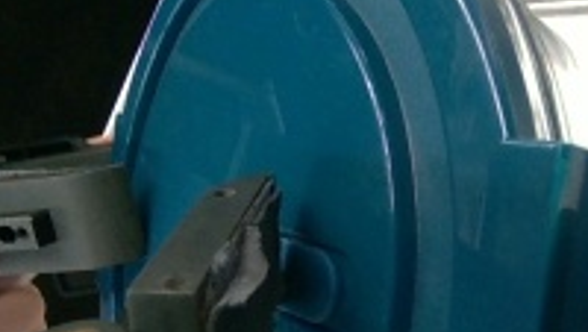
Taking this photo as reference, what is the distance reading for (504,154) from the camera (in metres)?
0.07

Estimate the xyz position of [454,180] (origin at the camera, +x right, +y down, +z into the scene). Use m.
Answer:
(0.020, 0.002, 0.076)

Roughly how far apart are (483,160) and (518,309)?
0.02 meters

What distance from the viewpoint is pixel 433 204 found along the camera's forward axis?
0.268 feet

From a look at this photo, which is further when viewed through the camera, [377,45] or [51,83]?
[51,83]

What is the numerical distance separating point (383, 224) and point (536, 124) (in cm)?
2.5

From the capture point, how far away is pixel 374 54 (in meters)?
0.09

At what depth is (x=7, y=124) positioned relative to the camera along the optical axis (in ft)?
3.78

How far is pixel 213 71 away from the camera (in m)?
0.15

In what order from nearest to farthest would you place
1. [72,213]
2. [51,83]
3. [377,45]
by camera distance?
1. [377,45]
2. [72,213]
3. [51,83]

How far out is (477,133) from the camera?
74 mm

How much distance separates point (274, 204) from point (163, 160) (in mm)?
92

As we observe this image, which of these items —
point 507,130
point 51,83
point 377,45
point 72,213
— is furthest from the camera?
point 51,83

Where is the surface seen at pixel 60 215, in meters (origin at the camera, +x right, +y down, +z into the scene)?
(-0.058, 0.013, 0.173)

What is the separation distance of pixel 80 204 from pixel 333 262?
9.6 cm

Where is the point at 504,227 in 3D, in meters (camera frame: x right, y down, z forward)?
(0.023, 0.007, 0.068)

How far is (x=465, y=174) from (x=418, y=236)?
13 mm

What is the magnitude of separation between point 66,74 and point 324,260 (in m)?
1.18

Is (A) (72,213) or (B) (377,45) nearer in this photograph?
(B) (377,45)

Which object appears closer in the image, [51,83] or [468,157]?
[468,157]

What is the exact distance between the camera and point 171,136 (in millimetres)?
179

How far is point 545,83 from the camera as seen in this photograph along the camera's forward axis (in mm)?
78

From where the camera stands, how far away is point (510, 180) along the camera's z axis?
0.07 metres
